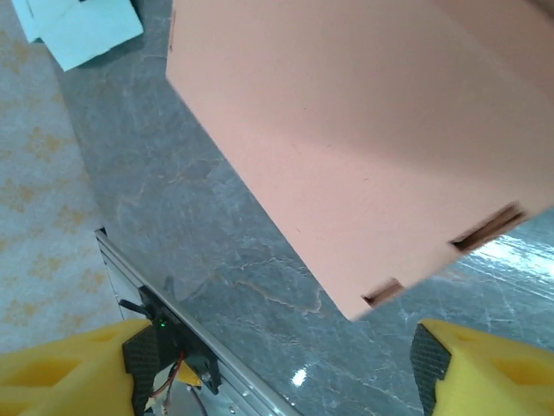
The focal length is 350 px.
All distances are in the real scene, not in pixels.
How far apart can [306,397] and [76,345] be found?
0.801ft

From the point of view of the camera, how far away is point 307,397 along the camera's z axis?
274 millimetres

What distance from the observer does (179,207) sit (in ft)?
1.084

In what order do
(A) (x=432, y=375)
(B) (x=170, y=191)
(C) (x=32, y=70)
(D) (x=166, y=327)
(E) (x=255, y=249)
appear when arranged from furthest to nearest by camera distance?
(C) (x=32, y=70) → (D) (x=166, y=327) → (B) (x=170, y=191) → (E) (x=255, y=249) → (A) (x=432, y=375)

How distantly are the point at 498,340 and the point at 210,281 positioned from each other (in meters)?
0.290

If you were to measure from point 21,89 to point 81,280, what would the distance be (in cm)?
35.9

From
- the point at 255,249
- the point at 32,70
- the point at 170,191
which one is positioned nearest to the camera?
the point at 255,249

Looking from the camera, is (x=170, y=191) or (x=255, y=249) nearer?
(x=255, y=249)

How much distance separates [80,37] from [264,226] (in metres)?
0.243

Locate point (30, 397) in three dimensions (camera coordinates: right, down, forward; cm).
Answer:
(-4.1, 3.2, 5.8)

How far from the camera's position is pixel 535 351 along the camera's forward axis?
0.070m

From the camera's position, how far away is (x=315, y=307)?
0.223 m

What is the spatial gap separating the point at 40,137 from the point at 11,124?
4.0cm

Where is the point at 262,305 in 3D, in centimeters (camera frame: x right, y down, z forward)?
(-1.1, 7.8, 27.6)

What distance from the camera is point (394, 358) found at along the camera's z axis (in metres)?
0.186

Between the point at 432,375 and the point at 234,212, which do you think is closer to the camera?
the point at 432,375

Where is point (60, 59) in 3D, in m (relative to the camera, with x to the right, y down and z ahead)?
(-0.234, -0.160, 0.370)

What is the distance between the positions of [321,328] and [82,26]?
1.010 feet

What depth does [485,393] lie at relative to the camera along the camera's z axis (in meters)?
0.061

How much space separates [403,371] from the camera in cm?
18.4

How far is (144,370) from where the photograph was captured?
87 millimetres

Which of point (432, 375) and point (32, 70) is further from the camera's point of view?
point (32, 70)

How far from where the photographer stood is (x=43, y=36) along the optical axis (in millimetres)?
360
